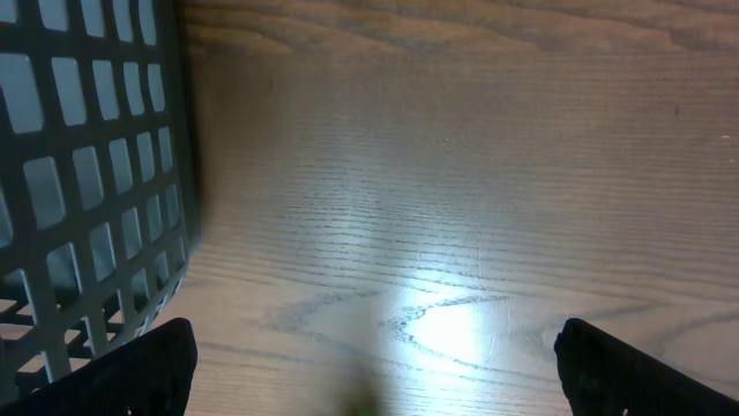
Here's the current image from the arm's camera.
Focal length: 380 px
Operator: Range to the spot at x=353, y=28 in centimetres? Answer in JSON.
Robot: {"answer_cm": 24.6}
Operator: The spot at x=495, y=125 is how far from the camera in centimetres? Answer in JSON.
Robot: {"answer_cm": 25.9}
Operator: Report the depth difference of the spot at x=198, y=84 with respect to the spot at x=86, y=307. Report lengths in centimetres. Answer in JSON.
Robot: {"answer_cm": 10.5}
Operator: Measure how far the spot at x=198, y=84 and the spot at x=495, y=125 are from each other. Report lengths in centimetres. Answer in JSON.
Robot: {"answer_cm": 21.2}
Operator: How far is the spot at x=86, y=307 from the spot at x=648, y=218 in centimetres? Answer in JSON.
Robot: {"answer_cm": 34.5}
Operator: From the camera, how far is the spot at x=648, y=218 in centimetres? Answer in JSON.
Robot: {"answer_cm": 27.1}
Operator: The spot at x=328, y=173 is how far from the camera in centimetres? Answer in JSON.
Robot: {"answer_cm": 27.9}
